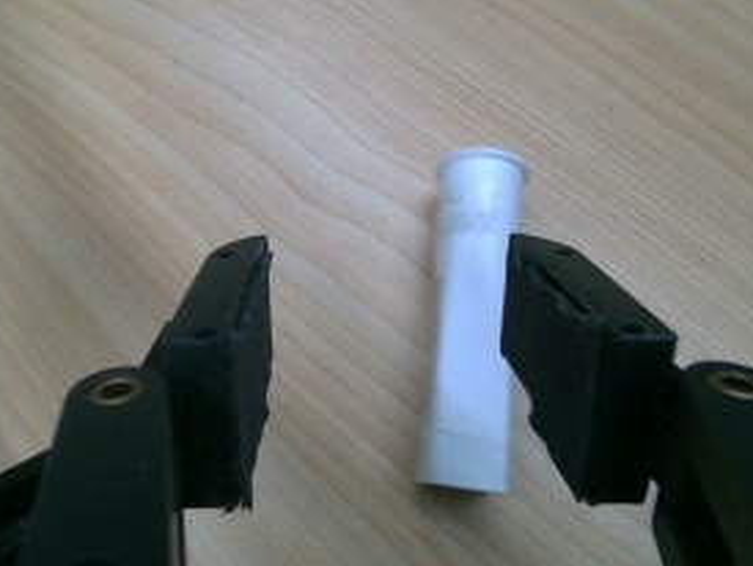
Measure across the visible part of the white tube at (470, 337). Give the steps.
Actual size ≈ 8.7 cm
Edges: (462, 487), (481, 150)
Size in pixels = √((481 - 462)² + (487 - 150)²) = 338 px
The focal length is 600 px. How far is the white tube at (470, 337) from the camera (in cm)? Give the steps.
Distance from the camera = focal length · actual size / size in pixels = 600 · 8.7 / 338 = 15.4 cm
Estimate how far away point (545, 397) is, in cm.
8.3
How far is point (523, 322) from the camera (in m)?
0.090
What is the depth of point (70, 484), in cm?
5.4
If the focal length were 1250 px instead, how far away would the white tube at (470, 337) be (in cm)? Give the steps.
Distance from the camera = focal length · actual size / size in pixels = 1250 · 8.7 / 338 = 32.2 cm
